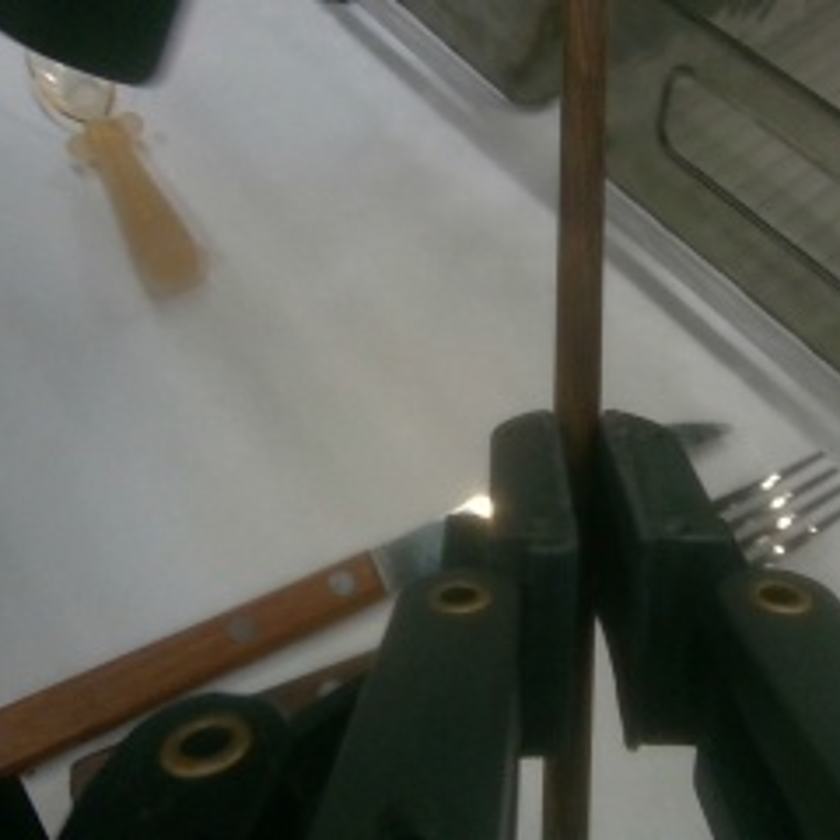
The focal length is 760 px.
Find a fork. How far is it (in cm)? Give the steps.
Location: (785, 505)
Edge pixels: (771, 474), (804, 540)
Apparent span = sqrt((804 - 771)^2 + (540 - 474)^2) = 74 px
Actual span: about 2.0 cm
Depth = focal length * actual span / apparent span = 760 * 2.0 / 74 = 20.5 cm
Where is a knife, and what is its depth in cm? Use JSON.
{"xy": [82, 708], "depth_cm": 18.0}
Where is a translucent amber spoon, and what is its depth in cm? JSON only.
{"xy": [75, 96], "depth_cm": 29.0}
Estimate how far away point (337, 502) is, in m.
0.216
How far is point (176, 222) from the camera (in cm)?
26.1
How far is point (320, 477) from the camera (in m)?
0.219
